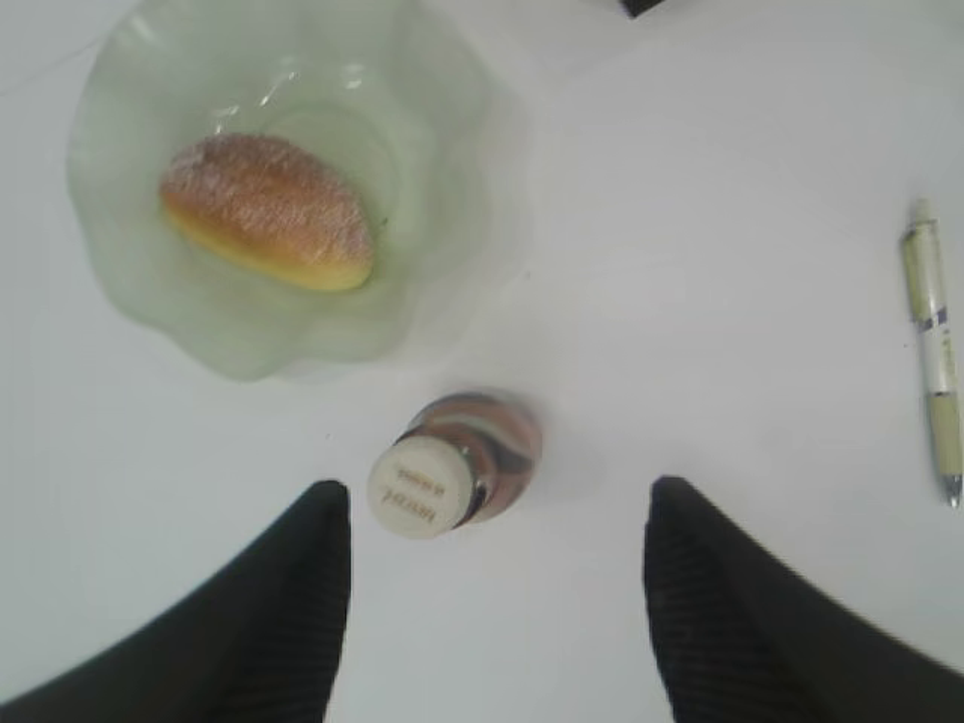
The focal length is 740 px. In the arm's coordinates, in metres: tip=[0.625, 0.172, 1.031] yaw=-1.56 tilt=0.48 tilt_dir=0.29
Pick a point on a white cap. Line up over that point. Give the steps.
White cap: at (419, 482)
Where the gripper would land: (563, 444)
Offset right in the picture ≈ -0.038 m
Offset up in the picture ≈ -0.003 m
Picture right, in the arm's axes = (cos(yaw), sin(yaw)) = (cos(-1.56), sin(-1.56)) = (0.011, -1.000)
Picture up, in the arm's axes = (-sin(yaw), cos(yaw)) = (1.000, 0.011)
Move = offset right × picture right + offset up × picture up = -0.038 × (0.011, -1.000) + (-0.003) × (1.000, 0.011) = (-0.003, 0.038) m
Goal = tip + move = (0.625, 0.172) + (-0.003, 0.038) = (0.622, 0.210) m
Distance to move = √((-0.003)² + 0.038²) = 0.038 m
Lined up before moving (within 0.02 m)? 0.038 ≥ 0.02, so no
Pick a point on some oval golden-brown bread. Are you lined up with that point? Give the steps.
Oval golden-brown bread: at (256, 199)
Where the gripper would land: (563, 444)
Offset right in the picture ≈ -0.140 m
Offset up in the picture ≈ 0.117 m
Picture right, in the arm's axes = (cos(yaw), sin(yaw)) = (cos(-1.56), sin(-1.56)) = (0.011, -1.000)
Picture up, in the arm's axes = (-sin(yaw), cos(yaw)) = (1.000, 0.011)
Move = offset right × picture right + offset up × picture up = -0.140 × (0.011, -1.000) + 0.117 × (1.000, 0.011) = (0.115, 0.141) m
Goal = tip + move = (0.625, 0.172) + (0.115, 0.141) = (0.740, 0.313) m
Distance to move = √(0.115² + 0.141²) = 0.182 m
Lined up (within 0.02 m)? 0.182 ≥ 0.02, so no
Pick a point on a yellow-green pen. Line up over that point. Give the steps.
Yellow-green pen: at (922, 247)
Where the gripper would land: (563, 444)
Offset right in the picture ≈ 0.172 m
Offset up in the picture ≈ 0.098 m
Picture right, in the arm's axes = (cos(yaw), sin(yaw)) = (cos(-1.56), sin(-1.56)) = (0.011, -1.000)
Picture up, in the arm's axes = (-sin(yaw), cos(yaw)) = (1.000, 0.011)
Move = offset right × picture right + offset up × picture up = 0.172 × (0.011, -1.000) + 0.098 × (1.000, 0.011) = (0.100, -0.171) m
Goal = tip + move = (0.625, 0.172) + (0.100, -0.171) = (0.725, 0.001) m
Distance to move = √(0.100² + (-0.171)²) = 0.198 m
Lined up before moving (within 0.02 m)? 0.198 ≥ 0.02, so no
